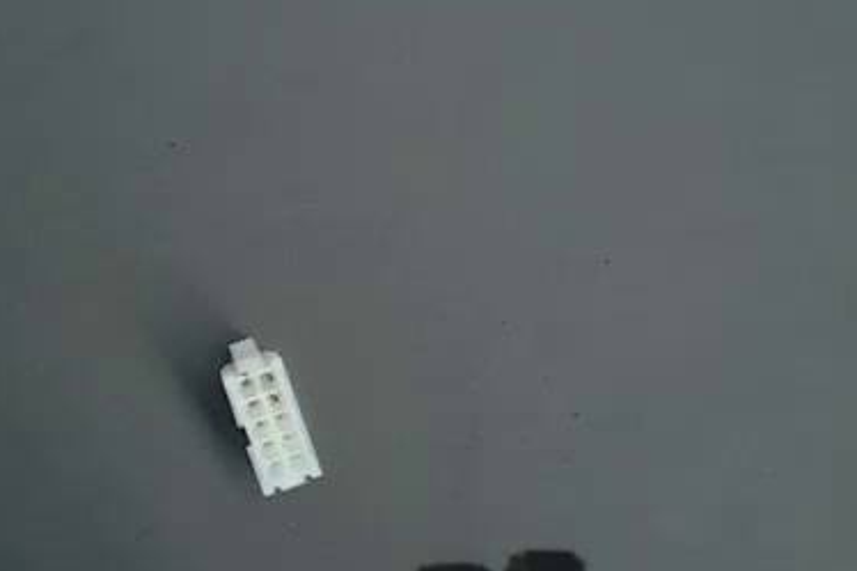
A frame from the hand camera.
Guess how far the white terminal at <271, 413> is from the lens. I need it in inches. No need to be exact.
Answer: About 10 inches.
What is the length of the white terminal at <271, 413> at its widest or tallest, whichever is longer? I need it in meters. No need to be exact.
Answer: About 0.03 meters.
